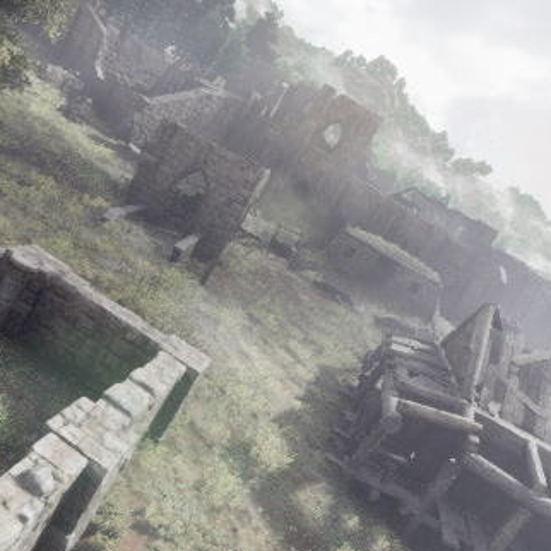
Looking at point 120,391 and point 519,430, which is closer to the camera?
point 120,391

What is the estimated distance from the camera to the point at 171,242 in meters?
27.6

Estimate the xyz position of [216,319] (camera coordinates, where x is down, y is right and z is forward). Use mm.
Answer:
(1711, -2381, 21833)

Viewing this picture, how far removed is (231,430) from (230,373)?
8.50 ft

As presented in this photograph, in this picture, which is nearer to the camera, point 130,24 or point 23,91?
point 23,91

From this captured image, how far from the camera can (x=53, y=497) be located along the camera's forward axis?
307 inches

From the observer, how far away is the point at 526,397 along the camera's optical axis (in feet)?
66.1

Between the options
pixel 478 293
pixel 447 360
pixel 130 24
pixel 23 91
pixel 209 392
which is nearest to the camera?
pixel 209 392

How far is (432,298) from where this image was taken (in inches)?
1629

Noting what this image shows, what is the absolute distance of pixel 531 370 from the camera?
21317 mm

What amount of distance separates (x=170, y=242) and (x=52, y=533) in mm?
19479

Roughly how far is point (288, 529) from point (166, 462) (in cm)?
358

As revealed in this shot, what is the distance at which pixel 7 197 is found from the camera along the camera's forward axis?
68.4ft

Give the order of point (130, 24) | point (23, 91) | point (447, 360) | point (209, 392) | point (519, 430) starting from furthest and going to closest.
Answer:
1. point (130, 24)
2. point (23, 91)
3. point (447, 360)
4. point (519, 430)
5. point (209, 392)

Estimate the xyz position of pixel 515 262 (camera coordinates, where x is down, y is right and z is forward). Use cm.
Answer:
(-171, 2989, 6940)

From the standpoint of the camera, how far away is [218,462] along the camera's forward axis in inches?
580

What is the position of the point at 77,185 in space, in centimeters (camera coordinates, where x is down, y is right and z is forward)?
(-419, -918, 2494)

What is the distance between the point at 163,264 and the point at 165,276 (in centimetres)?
189

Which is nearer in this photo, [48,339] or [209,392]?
[48,339]

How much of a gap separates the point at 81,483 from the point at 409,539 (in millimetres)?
11937

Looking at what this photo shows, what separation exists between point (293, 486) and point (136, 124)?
32.7 m

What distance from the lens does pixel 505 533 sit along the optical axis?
54.4ft

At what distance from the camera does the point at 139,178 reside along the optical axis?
28.8m
